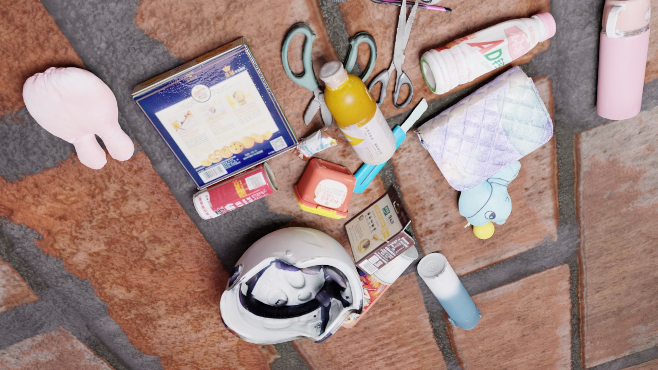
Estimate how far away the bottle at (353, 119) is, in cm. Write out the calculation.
Opposite edges: (327, 62), (384, 162)
Real size parallel to the image plane ≈ 17.6 cm
Apparent size = sqrt((384 - 327)^2 + (162 - 62)^2) = 115 px
Focal length ≈ 470 px
Depth = focal length * real size / apparent size = 470 * 17.6 / 115 = 71.9 cm
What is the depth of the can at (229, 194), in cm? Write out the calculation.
Opposite edges: (195, 209), (274, 175)
Real size parallel to the image plane ≈ 14.2 cm
Apparent size = sqrt((274 - 195)^2 + (209 - 175)^2) = 86 px
Depth = focal length * real size / apparent size = 470 * 14.2 / 86 = 77.6 cm
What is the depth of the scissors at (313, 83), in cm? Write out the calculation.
Opposite edges: (305, 23), (306, 124)
Real size parallel to the image plane ≈ 15.5 cm
Apparent size = sqrt((306 - 305)^2 + (124 - 23)^2) = 101 px
Depth = focal length * real size / apparent size = 470 * 15.5 / 101 = 72.1 cm
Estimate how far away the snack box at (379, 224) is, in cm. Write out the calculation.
Opposite edges: (351, 252), (407, 212)
Real size parallel to the image plane ≈ 12.2 cm
Apparent size = sqrt((407 - 351)^2 + (252 - 212)^2) = 69 px
Depth = focal length * real size / apparent size = 470 * 12.2 / 69 = 83.1 cm
